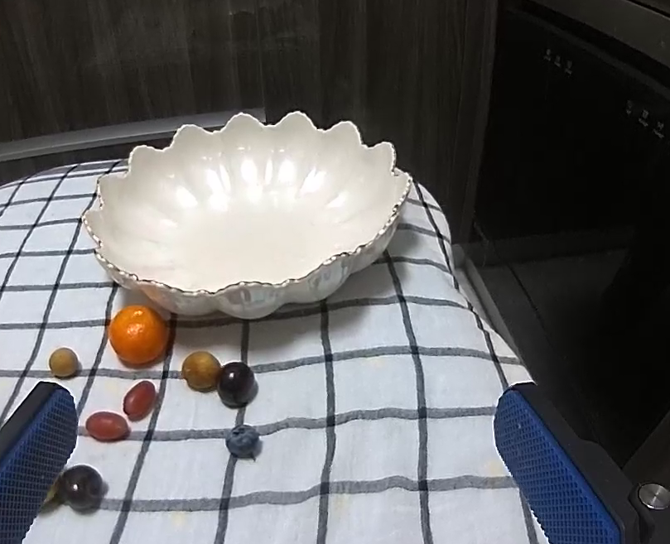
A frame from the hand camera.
<question>How far is it from the surface at (77, 243) over to the surface at (411, 300)? Reply in plain English.</question>
<answer>roughly 33.5 centimetres</answer>
<question>How far is it from the surface at (235, 377) over to the surface at (305, 280)? Reply in plain English.</question>
<answer>roughly 8.1 centimetres</answer>
<question>How far is it from the surface at (177, 45) over to the surface at (598, 79)? Reply in plain English.</question>
<answer>roughly 63.0 centimetres</answer>
<question>Compute the depth of the surface at (411, 300) in camera coordinates. Reply in plain English.</question>
<answer>It's 40.3 centimetres away.</answer>
<question>I want the depth gap: how far behind the surface at (305, 280) is the surface at (77, 243)? Reply in plain English.</question>
<answer>13.0 centimetres more distance.</answer>
<question>Give me the depth of the surface at (637, 390). Reply in plain English.</question>
<answer>Roughly 54.6 centimetres.</answer>
<question>Okay, how far behind the surface at (235, 377) does the surface at (598, 79) sit? Reply in plain English.</question>
<answer>20.2 centimetres, approximately.</answer>
